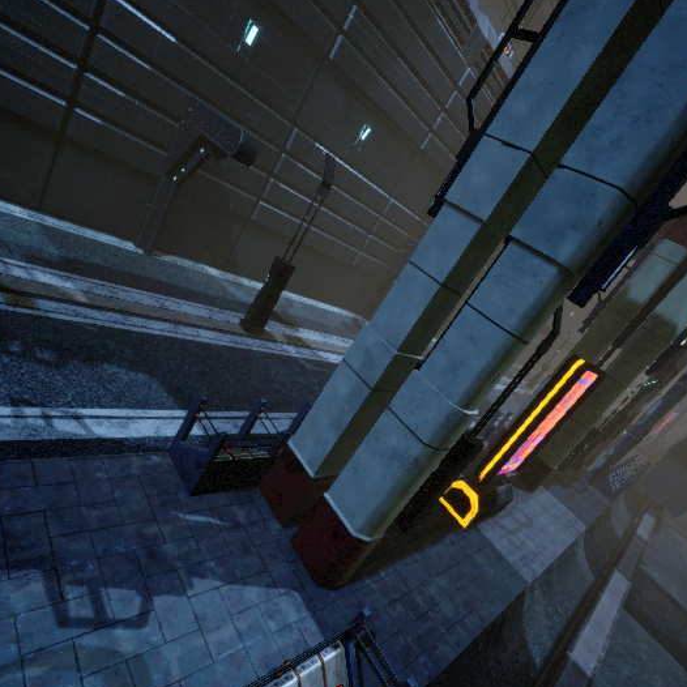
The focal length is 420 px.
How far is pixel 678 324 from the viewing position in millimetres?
12177

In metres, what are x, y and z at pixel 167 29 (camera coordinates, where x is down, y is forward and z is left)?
(-8.54, 12.34, 4.76)

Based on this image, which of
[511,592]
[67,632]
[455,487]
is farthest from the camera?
[455,487]

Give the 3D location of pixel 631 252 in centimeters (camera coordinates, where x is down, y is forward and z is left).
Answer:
(-97, 443, -312)

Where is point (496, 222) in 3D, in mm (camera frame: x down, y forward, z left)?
(-1545, 5418, -1998)

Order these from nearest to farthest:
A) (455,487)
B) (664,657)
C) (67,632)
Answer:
(67,632), (455,487), (664,657)

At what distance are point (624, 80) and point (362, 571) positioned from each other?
7677mm

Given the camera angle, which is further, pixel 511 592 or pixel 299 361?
pixel 299 361

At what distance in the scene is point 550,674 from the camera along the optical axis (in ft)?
25.6

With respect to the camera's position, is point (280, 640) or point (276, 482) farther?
point (276, 482)

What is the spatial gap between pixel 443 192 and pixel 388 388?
2.96 meters

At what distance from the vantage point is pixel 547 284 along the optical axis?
470cm

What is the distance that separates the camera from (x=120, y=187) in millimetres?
13631

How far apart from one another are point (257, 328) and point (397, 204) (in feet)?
35.2

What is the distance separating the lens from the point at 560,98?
487 centimetres

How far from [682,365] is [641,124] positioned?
67.9 ft

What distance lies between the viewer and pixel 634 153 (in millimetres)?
4276

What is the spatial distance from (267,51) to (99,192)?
22.1 feet

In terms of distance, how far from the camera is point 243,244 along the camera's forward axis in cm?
1712

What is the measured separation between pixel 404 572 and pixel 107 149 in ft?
44.5

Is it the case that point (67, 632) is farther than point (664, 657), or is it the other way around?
point (664, 657)

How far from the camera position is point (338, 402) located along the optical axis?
6.42m

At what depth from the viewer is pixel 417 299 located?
5814 mm
